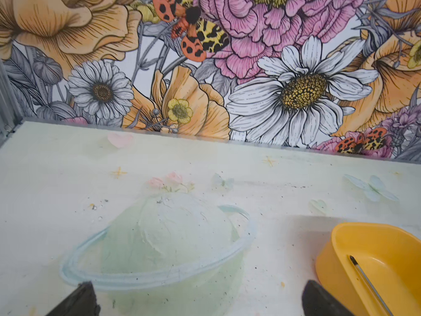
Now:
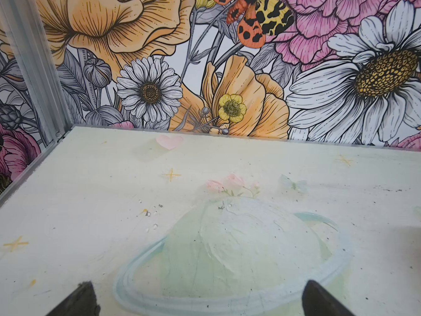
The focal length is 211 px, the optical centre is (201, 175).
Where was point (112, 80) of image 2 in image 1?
[63, 78]
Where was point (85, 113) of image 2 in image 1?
[36, 107]
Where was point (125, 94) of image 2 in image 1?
[77, 92]
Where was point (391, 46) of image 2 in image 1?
[306, 70]
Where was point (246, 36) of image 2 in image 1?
[189, 51]
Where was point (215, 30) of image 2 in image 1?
[161, 42]
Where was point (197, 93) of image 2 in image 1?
[148, 96]
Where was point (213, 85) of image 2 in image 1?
[162, 90]
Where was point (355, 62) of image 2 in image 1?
[279, 80]
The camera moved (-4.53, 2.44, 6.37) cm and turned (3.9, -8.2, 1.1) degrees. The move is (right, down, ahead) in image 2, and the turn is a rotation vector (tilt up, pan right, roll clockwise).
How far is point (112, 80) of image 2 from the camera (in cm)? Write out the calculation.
Same point in image 1: (63, 78)
Lens distortion: small, but non-square pixels can throw off triangulation
Depth ~ 40.9 cm
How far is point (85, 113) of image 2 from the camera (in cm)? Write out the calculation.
Same point in image 1: (36, 107)
Lens distortion: small, but non-square pixels can throw off triangulation
Depth ~ 44.7 cm
